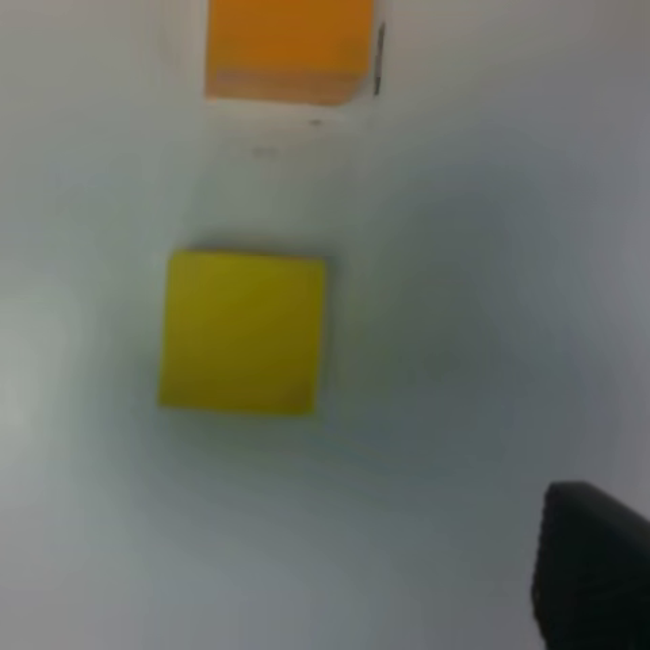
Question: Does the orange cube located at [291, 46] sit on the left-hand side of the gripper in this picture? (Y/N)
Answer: N

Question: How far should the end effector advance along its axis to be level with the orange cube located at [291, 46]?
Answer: Something like 0.105 m.

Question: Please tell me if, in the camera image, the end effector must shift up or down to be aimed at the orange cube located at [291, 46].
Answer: It has to go up to point at the orange cube located at [291, 46].

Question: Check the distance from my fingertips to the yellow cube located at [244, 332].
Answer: About 0.085 m from the yellow cube located at [244, 332].

